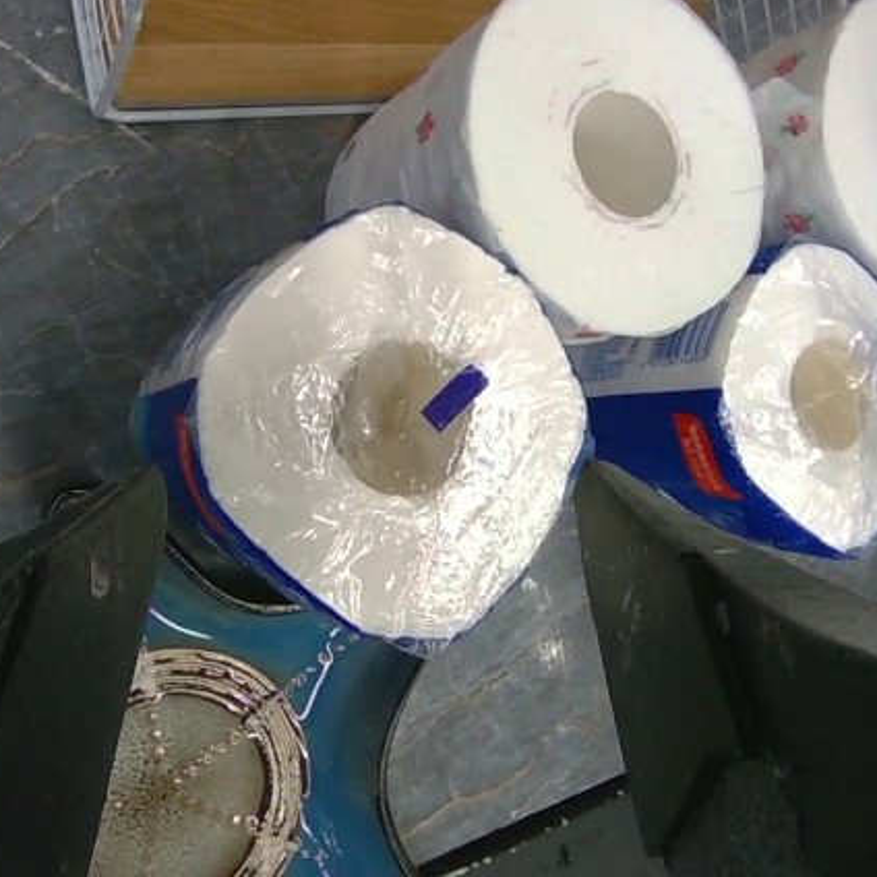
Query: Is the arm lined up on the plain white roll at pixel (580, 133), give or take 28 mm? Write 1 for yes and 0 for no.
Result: 0
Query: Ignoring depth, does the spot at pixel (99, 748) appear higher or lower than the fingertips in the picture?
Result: lower
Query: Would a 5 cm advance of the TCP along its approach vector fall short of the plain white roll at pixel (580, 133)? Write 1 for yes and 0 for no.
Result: 1
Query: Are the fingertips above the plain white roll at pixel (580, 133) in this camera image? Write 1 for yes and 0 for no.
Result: 0
